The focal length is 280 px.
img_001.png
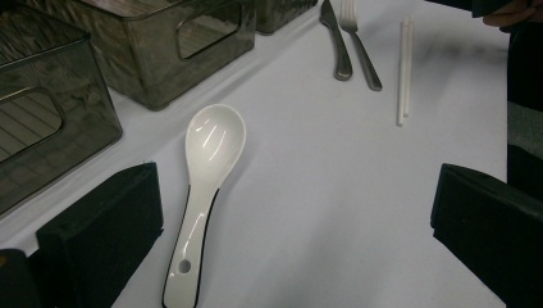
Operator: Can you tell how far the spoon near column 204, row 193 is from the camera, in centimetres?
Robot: 17.7 cm.
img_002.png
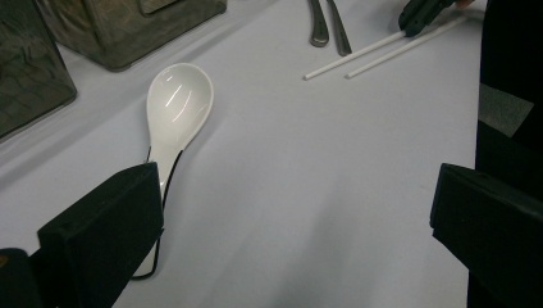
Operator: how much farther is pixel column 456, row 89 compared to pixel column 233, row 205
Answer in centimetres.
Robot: 10.4 cm.
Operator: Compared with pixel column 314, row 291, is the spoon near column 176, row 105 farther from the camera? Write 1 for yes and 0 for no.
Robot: 1
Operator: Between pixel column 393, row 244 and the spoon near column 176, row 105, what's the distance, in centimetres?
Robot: 16.1 cm.
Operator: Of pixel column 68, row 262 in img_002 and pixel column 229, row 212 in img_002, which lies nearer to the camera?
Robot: Pixel column 68, row 262 in img_002.
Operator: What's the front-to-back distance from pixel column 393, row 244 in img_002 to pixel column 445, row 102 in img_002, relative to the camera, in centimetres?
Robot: 9.1 cm.
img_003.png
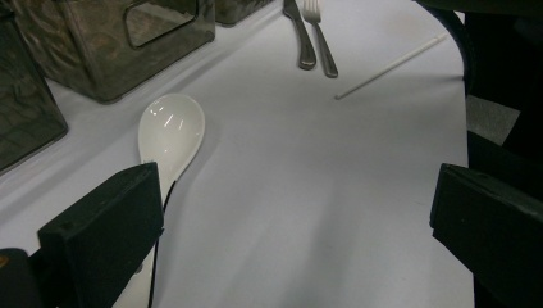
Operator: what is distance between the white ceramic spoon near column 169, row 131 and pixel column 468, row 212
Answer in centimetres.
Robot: 17.5 cm.
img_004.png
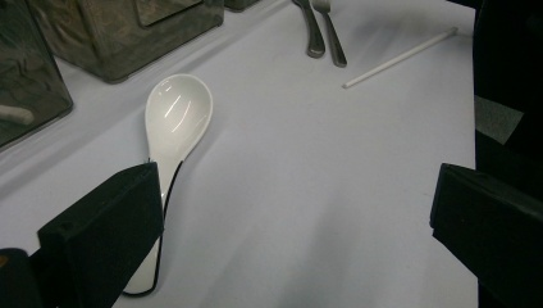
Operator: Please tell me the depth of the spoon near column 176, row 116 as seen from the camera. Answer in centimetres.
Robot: 18.8 cm.
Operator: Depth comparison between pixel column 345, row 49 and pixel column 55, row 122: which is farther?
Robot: Pixel column 345, row 49.
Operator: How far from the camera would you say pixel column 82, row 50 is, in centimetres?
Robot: 19.9 cm.
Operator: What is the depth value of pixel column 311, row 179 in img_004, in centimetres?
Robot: 17.8 cm.
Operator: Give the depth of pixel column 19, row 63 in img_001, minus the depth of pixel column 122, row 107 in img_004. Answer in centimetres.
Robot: -6.1 cm.
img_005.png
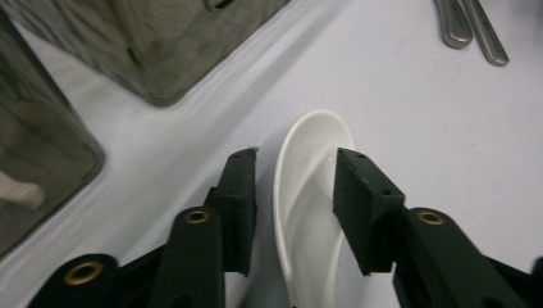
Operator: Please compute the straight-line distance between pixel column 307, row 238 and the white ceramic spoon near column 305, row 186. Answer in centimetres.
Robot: 1.8 cm.
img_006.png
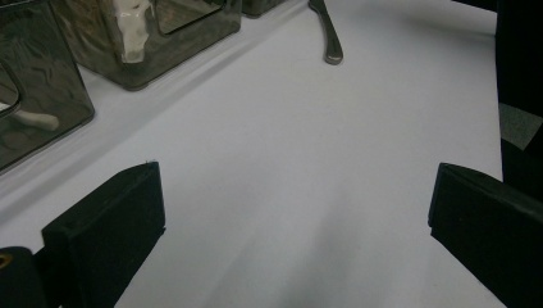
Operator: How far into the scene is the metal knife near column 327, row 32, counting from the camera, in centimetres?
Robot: 31.2 cm.
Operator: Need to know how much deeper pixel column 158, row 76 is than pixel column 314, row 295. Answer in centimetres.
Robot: 9.2 cm.
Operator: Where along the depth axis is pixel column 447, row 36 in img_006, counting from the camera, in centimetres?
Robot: 35.4 cm.
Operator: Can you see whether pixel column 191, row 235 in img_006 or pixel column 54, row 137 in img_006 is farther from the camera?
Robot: Pixel column 54, row 137 in img_006.
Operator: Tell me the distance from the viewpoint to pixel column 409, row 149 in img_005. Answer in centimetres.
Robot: 13.4 cm.
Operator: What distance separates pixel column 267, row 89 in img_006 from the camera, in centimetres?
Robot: 23.5 cm.
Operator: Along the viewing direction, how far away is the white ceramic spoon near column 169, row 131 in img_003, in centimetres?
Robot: 19.3 cm.
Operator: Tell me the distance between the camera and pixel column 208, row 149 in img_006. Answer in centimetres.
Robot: 18.4 cm.
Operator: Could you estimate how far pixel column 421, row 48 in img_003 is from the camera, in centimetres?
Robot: 34.7 cm.
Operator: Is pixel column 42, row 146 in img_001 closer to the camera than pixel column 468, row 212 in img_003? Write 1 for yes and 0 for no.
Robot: 0
